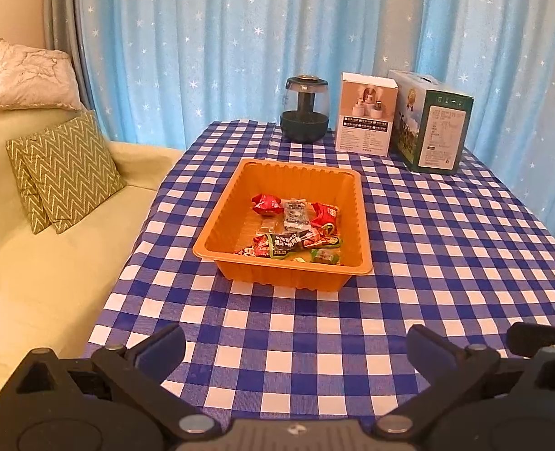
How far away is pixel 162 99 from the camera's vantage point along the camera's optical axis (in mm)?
1272

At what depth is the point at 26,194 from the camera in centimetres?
101.2

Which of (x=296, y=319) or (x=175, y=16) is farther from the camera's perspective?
(x=175, y=16)

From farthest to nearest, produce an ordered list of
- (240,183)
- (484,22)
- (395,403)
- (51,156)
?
(51,156) > (484,22) > (240,183) > (395,403)

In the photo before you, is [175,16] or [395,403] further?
[175,16]

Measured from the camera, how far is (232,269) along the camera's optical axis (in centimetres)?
42.5

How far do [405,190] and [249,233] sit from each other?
0.346 m

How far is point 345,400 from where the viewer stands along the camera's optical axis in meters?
0.306

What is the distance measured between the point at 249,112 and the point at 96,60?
29.96 inches

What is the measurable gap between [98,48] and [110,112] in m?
0.313

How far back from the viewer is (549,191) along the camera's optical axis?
0.903m

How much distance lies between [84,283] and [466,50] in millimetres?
1316

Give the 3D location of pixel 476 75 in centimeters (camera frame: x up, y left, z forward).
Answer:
(46.3, -58.7, 81.6)

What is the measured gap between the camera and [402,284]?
0.449 metres

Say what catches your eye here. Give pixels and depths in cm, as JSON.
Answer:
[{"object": "white box", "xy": [367, 114], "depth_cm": 75.8}, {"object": "dark jar", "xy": [304, 110], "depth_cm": 81.7}, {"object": "orange tray", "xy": [220, 212], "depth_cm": 46.7}, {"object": "snacks", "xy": [294, 232], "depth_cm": 51.9}, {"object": "green box", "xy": [435, 128], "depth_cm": 67.7}]

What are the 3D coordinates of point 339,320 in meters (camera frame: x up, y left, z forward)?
(-0.116, -0.075, 0.397)

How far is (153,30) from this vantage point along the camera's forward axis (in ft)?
3.635

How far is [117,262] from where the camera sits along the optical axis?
37.88 inches
